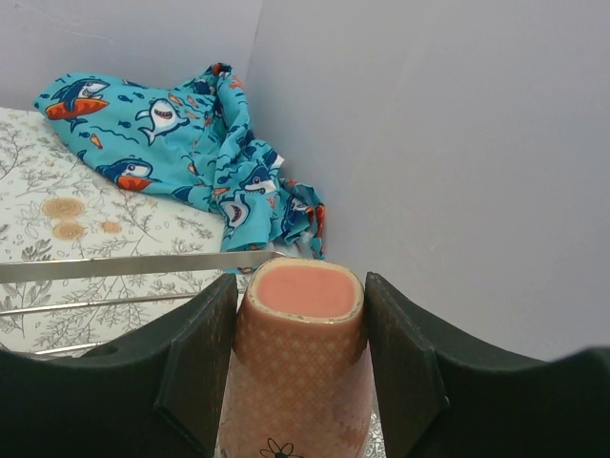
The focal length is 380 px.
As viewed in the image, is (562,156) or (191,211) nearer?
(562,156)

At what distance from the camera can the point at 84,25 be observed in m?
0.531

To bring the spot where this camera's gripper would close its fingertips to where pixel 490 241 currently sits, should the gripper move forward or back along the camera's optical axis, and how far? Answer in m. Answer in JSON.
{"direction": "forward", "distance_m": 0.119}

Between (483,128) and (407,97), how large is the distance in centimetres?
8.9

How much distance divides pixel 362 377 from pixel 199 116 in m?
0.495

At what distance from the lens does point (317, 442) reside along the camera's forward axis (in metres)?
0.123

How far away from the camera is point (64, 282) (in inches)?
12.77

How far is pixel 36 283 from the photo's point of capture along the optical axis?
0.314 m

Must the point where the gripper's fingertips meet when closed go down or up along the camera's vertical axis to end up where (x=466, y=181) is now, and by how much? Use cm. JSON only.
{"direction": "up", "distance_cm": 5.9}

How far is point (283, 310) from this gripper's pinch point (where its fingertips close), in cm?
2.8

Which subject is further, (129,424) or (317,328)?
(317,328)

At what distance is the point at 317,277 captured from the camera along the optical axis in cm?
14.0

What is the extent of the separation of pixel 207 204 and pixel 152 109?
15.5 centimetres

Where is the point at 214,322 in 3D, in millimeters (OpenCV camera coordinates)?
(-26, 26, 108)

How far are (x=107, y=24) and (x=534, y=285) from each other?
0.630 m

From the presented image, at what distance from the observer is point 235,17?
60.1 centimetres

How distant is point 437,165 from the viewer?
310 millimetres

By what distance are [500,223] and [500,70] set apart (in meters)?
0.108

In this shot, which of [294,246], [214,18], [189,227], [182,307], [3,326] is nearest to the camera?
[182,307]

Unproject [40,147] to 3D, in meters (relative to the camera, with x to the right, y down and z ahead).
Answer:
(-0.339, -0.110, 0.474)

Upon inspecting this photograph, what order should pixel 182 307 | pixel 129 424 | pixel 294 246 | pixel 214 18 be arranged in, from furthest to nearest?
pixel 214 18, pixel 294 246, pixel 182 307, pixel 129 424

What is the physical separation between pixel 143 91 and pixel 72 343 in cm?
35.7

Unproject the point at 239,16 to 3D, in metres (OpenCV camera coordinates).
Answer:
(-0.106, -0.351, 0.603)

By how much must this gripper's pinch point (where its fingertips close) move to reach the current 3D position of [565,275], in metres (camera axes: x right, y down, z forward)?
(0.159, 0.006, 0.075)

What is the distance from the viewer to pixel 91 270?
222 mm

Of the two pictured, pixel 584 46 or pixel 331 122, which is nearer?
pixel 584 46

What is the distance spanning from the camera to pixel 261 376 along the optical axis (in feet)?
0.394
